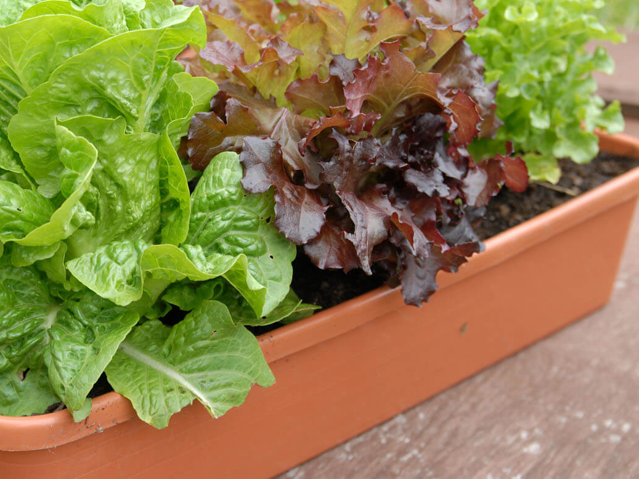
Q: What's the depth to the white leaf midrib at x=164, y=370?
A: 26.3in.
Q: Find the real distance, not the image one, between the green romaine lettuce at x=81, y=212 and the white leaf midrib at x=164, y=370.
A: 4.5in.
